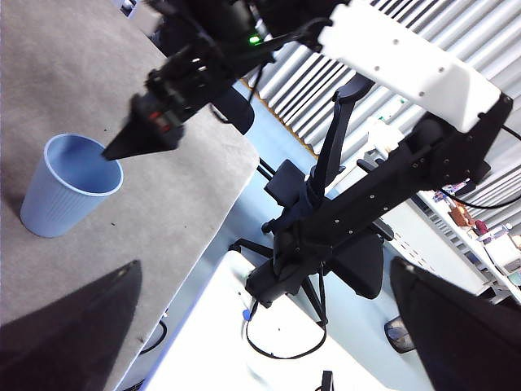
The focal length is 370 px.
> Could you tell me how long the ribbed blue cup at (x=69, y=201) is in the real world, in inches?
4.7
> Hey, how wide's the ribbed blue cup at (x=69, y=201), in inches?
3.0
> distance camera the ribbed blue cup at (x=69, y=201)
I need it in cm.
38.7
